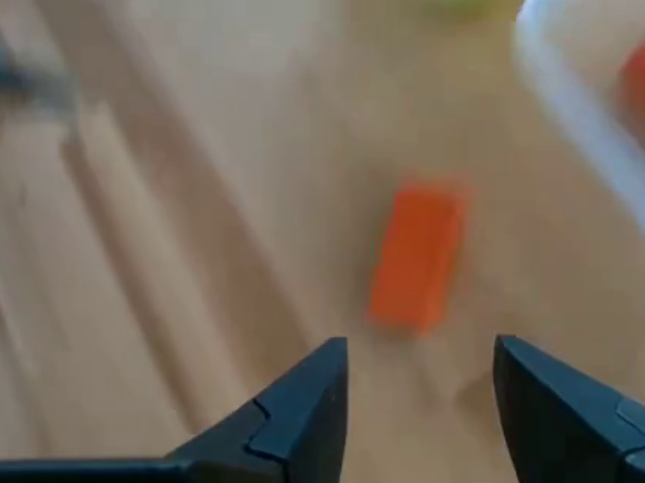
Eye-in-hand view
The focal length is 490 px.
Moving forward 0.048 m along where it's aimed, does the hand stay short of the red-orange bar block at x=422, y=234? Reply YES or NO. YES
